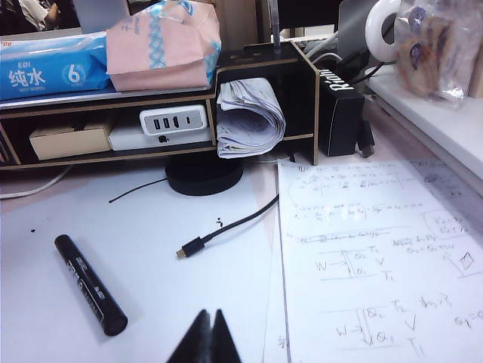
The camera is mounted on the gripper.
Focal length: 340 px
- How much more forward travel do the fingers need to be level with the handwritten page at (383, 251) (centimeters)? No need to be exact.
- ~17 centimeters
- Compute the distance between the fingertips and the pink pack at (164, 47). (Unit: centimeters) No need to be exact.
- ~34 centimeters
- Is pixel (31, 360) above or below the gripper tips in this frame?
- below
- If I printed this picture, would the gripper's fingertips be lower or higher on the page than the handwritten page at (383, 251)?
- lower
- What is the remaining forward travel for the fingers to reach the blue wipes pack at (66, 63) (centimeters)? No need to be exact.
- ~32 centimeters
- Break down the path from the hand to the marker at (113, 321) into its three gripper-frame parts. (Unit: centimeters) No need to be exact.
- 9 centimeters left, 14 centimeters down and 10 centimeters forward
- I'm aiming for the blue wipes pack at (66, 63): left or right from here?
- left
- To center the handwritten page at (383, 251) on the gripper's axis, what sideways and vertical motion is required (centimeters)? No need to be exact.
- 13 centimeters right and 13 centimeters down
